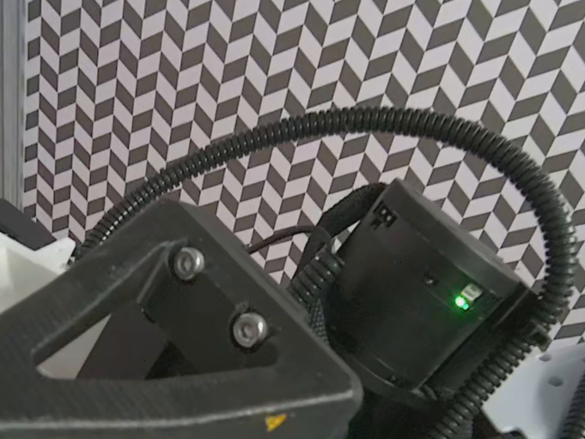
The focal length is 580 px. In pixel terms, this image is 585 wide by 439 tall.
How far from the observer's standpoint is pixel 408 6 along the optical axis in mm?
614

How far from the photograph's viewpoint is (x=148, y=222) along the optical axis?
0.129 meters

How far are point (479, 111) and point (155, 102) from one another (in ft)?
1.107

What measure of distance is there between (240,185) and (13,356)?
61.7 centimetres

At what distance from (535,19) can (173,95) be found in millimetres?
353

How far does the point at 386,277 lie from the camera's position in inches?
7.99

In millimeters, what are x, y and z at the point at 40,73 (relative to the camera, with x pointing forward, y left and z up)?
(667, 298, 160)

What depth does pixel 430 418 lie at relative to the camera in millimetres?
215

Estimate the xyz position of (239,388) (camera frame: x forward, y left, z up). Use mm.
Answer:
(103, 10, -30)

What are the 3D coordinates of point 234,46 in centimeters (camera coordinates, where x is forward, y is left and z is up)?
(64.0, 6.6, 16.6)

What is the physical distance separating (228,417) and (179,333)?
32 mm

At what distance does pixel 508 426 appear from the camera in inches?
9.98

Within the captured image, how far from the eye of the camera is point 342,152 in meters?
0.673

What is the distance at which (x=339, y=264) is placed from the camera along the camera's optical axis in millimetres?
209

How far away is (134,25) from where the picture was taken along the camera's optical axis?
0.641m

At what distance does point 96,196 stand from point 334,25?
0.334 meters

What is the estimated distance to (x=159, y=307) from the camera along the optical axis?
0.127 meters
